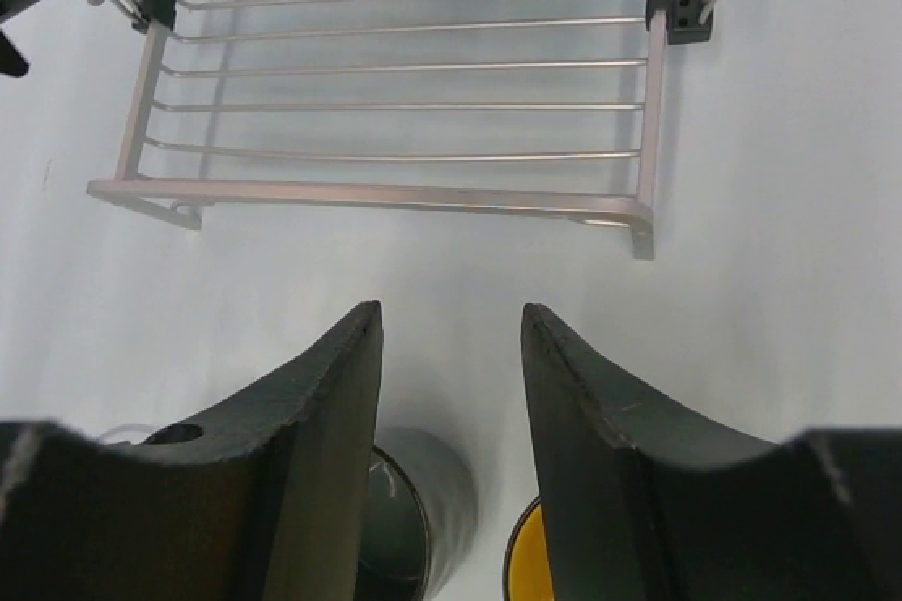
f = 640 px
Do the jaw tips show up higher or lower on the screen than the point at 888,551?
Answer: higher
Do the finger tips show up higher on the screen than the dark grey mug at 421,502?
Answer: yes
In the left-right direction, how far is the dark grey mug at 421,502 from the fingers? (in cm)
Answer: left 1.3
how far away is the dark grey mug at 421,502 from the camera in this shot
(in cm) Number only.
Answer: 26.0
